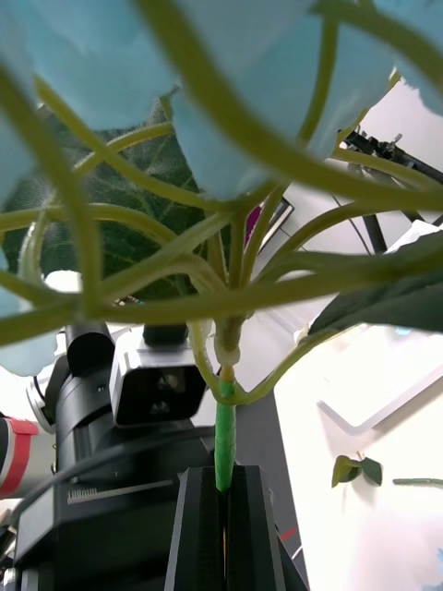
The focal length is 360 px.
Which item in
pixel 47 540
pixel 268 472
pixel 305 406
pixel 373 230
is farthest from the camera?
pixel 268 472

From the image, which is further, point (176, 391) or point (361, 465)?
point (361, 465)

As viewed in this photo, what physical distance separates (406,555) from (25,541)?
1.693 feet

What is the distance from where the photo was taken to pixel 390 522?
512 mm

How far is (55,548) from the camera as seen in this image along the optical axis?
149 millimetres

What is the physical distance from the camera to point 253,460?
2238 millimetres

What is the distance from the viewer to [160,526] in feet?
0.535

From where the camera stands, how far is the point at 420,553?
0.458 meters

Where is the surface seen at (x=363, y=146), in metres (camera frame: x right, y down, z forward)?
(0.398, -0.410, 0.981)

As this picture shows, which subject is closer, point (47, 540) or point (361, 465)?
point (47, 540)

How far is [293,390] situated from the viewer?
93.9cm

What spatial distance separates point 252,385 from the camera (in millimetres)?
2794

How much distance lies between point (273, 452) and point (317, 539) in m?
1.632

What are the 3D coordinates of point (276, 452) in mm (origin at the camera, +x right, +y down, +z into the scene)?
(348, 908, 2114)

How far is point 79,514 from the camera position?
14.9cm

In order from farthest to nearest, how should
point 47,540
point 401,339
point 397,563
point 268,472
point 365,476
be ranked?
point 268,472
point 401,339
point 365,476
point 397,563
point 47,540

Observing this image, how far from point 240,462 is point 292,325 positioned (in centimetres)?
97.9

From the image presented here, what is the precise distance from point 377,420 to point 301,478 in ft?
0.673

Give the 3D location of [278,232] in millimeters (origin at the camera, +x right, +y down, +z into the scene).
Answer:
(385, -405, 2277)

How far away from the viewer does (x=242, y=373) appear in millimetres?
2781

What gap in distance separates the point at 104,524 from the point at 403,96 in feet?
7.659

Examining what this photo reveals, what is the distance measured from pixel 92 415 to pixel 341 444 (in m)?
0.606

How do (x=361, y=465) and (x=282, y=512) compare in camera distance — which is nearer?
(x=361, y=465)
